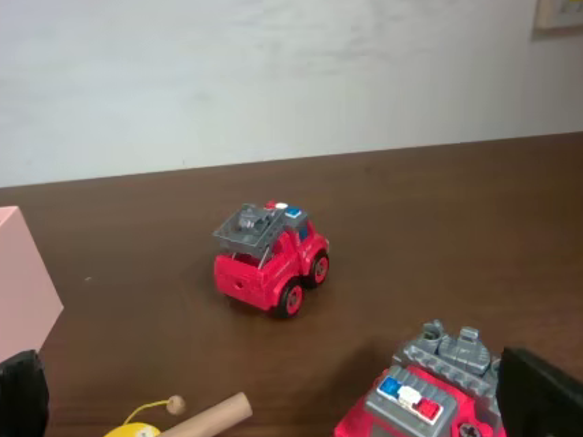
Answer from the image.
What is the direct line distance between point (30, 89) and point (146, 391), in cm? About 45.7 cm.
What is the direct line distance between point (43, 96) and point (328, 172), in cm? About 38.8 cm.
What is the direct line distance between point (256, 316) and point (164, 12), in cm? About 38.8 cm.
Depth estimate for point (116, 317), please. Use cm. The depth is 35.6 cm.
